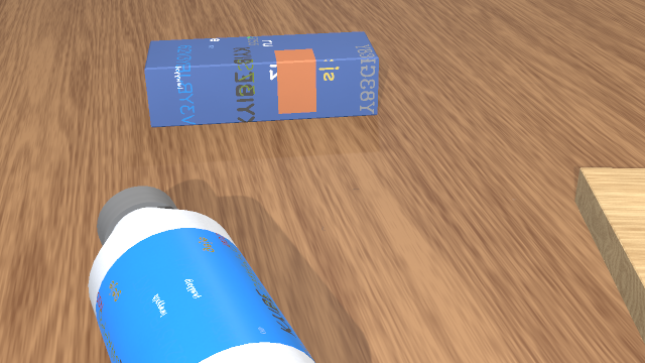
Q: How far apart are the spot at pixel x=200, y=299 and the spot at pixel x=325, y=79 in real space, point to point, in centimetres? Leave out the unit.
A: 23.6
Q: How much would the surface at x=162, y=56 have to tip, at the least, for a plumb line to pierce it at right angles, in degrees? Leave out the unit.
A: 0
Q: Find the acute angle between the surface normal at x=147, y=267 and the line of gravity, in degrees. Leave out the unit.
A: 25
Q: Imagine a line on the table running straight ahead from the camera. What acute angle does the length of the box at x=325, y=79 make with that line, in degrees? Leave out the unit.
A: 83
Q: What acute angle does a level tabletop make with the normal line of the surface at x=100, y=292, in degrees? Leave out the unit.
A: 22
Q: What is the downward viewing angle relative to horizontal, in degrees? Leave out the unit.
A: 28
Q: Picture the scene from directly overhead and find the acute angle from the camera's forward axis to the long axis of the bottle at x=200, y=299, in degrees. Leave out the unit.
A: 25
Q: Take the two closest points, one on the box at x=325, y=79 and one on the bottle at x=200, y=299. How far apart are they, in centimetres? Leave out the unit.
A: 13.6
